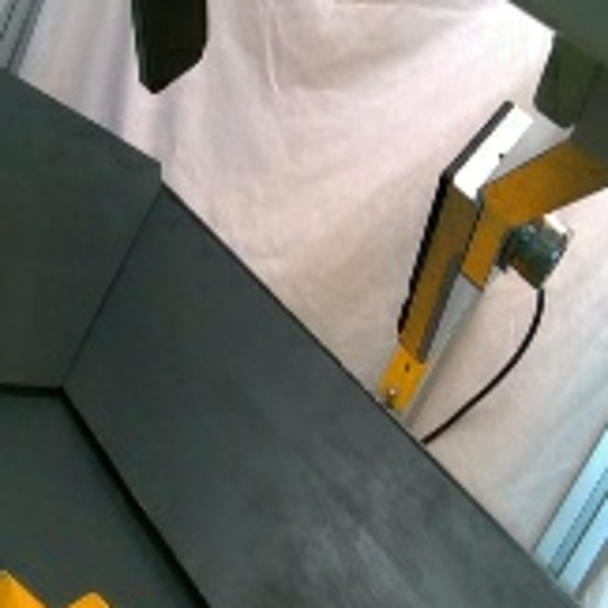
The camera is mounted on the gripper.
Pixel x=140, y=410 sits 0.500 m from the camera.
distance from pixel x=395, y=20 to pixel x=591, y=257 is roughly 0.303 m
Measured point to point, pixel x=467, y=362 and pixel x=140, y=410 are 0.318 m apart.
